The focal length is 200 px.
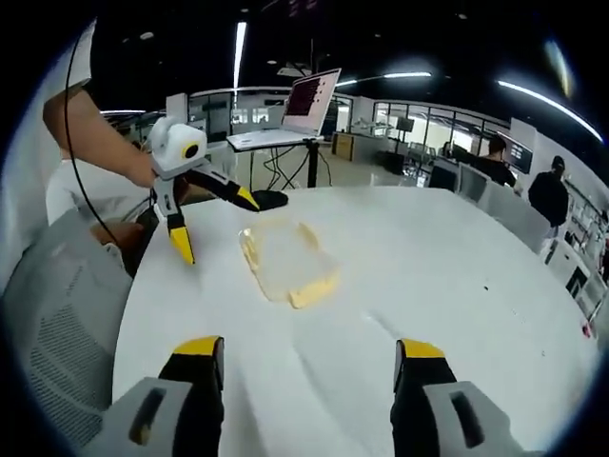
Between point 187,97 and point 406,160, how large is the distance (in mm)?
6089

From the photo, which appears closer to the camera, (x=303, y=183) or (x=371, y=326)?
(x=371, y=326)

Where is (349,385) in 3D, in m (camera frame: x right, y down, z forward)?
(0.042, 0.136, 0.156)

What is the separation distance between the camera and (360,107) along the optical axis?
4771 mm

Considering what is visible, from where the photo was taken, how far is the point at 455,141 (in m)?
3.361

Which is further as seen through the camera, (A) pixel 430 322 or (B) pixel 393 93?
(B) pixel 393 93

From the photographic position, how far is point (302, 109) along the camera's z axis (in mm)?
599

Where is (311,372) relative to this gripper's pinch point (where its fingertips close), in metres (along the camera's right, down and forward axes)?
(-0.006, 0.070, 0.040)

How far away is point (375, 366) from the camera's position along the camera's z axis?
172 mm

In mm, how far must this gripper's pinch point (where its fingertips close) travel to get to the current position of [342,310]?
114

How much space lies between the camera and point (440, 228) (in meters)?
0.437

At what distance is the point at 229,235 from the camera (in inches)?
14.07

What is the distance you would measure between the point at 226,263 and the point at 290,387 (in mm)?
206

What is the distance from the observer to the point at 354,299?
0.250 meters

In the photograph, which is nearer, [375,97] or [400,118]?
[400,118]

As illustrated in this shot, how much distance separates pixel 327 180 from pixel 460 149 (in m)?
2.892

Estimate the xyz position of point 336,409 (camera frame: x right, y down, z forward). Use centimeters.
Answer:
(2.7, 15.0, 13.4)

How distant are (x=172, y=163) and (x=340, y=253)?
0.957 feet

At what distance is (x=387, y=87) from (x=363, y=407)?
676.1 centimetres

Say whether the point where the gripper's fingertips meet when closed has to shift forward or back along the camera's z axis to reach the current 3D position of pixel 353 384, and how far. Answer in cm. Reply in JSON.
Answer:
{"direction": "forward", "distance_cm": 2.9}

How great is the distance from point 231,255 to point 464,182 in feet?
4.902

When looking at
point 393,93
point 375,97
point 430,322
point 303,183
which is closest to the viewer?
point 430,322

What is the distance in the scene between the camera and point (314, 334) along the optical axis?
205 mm

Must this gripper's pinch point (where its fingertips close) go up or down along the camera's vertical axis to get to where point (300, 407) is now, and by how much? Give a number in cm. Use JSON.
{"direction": "down", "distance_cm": 9.2}

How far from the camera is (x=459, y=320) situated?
21.1 cm

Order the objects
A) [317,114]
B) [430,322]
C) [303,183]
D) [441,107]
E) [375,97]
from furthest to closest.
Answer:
[375,97]
[441,107]
[303,183]
[317,114]
[430,322]

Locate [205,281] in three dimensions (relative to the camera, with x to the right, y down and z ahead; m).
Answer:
(-0.144, 0.053, 0.258)
